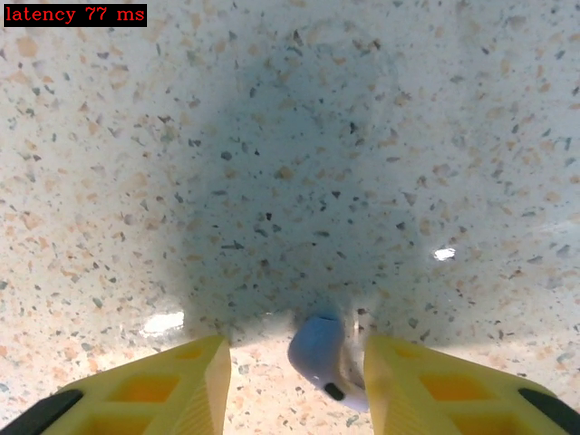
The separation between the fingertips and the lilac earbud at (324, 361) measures 1 cm.
